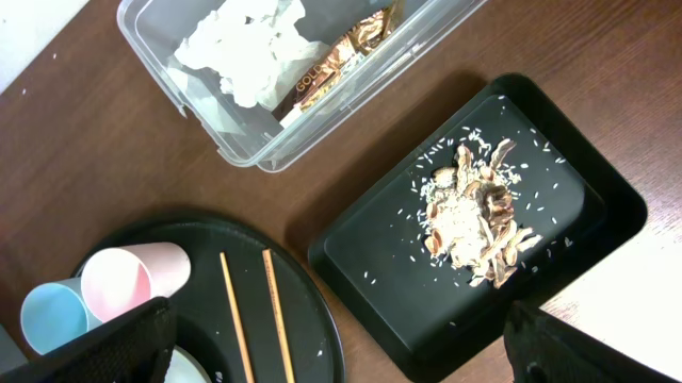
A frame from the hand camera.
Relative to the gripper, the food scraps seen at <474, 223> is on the right.
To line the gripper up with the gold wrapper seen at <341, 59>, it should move zero centimetres right and five centimetres up.
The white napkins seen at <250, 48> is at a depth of thirty-four centimetres.
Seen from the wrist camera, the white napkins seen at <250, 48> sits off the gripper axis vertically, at six centimetres up.
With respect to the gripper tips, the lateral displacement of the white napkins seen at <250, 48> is nine centimetres left.
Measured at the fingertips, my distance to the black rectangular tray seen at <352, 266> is twenty-nine centimetres.
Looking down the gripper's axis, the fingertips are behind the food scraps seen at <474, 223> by twenty-three centimetres.
